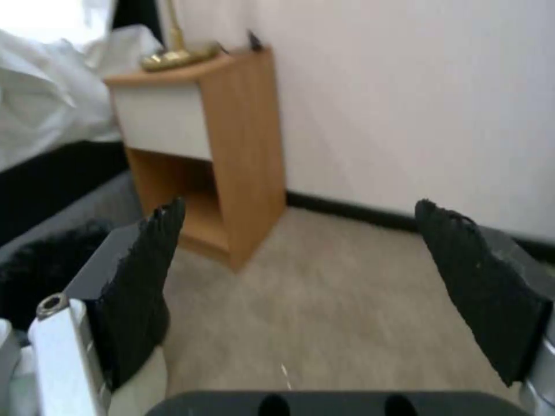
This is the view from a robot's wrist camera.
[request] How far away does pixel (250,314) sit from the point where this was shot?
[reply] 28.9 inches
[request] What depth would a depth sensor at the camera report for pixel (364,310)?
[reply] 27.2 inches
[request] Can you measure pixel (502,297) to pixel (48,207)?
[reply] 41.6 inches
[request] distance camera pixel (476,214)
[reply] 29.5 inches
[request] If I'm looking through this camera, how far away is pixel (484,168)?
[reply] 27.5 inches
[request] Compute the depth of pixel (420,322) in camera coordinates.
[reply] 25.3 inches
